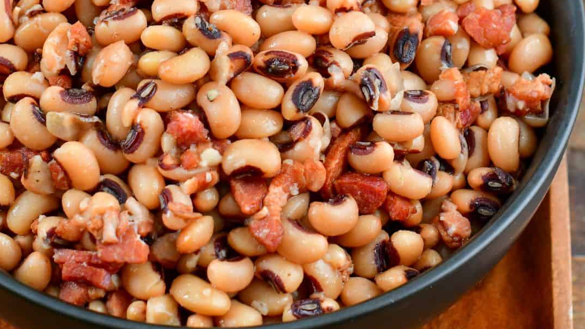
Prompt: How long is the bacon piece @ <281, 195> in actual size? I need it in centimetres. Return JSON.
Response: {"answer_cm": 2}

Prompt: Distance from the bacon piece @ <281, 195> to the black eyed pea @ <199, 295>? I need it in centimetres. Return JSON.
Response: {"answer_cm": 3}

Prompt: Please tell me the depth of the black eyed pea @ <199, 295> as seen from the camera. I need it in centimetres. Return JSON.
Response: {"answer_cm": 33}

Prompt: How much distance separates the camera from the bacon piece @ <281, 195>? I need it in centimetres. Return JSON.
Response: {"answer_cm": 34}

